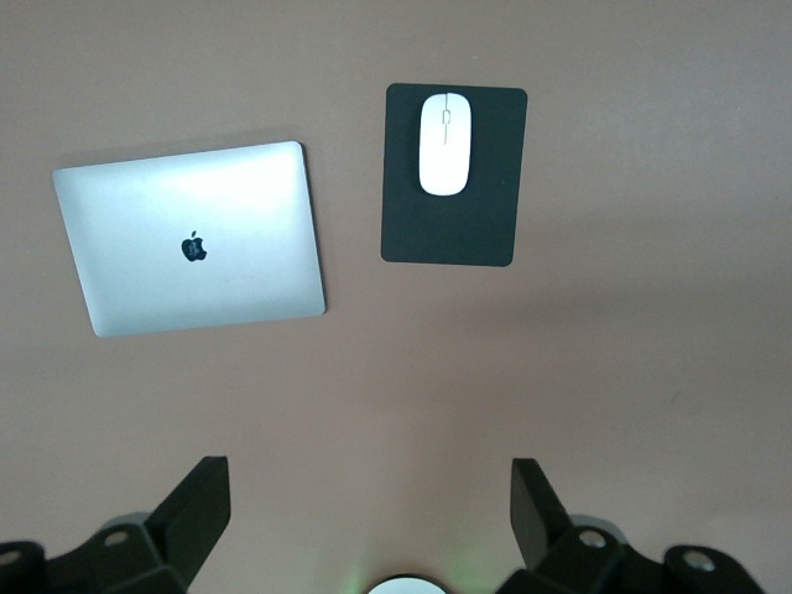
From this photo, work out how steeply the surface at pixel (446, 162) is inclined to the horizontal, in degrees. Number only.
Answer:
9
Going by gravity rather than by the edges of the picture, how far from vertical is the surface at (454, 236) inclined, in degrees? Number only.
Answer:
90
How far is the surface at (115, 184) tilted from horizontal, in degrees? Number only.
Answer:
2
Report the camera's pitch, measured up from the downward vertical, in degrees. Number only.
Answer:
13
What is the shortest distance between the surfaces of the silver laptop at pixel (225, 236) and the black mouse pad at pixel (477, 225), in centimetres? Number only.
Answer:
7.9
